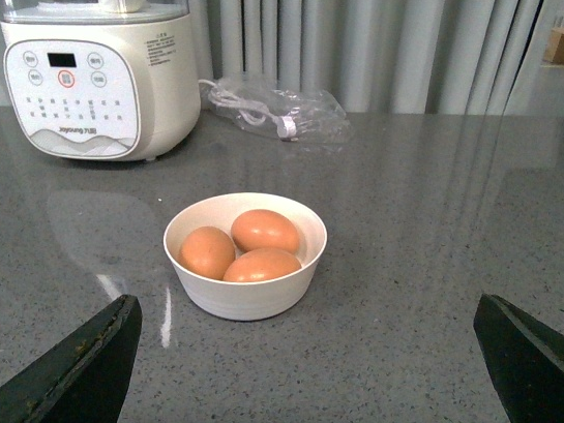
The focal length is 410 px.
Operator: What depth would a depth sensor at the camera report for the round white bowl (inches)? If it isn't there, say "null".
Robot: about 10.2 inches
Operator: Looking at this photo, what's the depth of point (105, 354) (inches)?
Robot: about 3.1 inches
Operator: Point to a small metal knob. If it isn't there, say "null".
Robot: null
